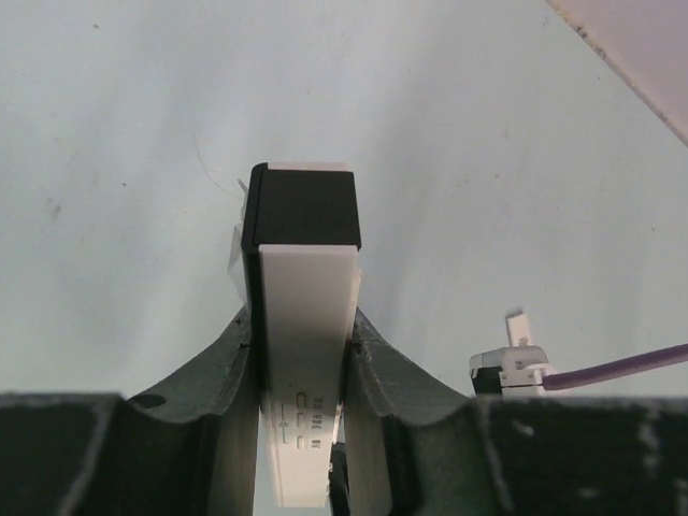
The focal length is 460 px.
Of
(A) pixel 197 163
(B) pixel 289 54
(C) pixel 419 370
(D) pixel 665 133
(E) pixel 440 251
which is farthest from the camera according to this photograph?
(D) pixel 665 133

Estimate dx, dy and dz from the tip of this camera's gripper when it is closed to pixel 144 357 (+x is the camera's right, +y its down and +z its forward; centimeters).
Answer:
(-12.0, 4.7, 14.9)

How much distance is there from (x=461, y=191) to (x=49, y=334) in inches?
14.80

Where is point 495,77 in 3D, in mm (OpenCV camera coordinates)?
(163, -196, 515)

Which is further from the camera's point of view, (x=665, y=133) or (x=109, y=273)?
(x=665, y=133)

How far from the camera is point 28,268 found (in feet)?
0.873

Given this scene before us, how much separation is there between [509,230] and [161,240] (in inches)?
14.07

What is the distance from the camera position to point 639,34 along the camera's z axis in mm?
625

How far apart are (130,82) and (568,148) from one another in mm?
495

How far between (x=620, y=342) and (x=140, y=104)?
60.5 cm

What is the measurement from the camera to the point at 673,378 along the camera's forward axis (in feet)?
2.166

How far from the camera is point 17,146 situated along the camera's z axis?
268mm

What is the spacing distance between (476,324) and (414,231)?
0.382 feet

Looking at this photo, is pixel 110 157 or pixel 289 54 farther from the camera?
pixel 289 54

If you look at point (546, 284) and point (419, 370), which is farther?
point (546, 284)

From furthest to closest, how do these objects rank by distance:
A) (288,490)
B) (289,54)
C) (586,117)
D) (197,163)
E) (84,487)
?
(586,117)
(289,54)
(197,163)
(288,490)
(84,487)

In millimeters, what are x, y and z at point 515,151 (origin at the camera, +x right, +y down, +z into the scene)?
(187, -118, 521)

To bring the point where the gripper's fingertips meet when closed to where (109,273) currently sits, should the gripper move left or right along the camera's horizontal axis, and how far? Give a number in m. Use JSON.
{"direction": "left", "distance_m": 0.141}

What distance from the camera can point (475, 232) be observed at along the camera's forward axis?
0.476 m

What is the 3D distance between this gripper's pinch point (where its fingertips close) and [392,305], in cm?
27.1

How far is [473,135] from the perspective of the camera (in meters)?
0.487

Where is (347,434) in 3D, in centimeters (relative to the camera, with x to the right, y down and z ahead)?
(0.1, 4.2, 11.1)

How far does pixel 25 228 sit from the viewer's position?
0.267 m

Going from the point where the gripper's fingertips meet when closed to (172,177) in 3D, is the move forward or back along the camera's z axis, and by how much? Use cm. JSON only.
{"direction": "forward", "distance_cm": 16.9}

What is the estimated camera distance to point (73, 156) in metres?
0.285

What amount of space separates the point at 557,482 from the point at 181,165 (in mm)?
328

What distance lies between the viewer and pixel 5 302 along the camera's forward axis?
258mm
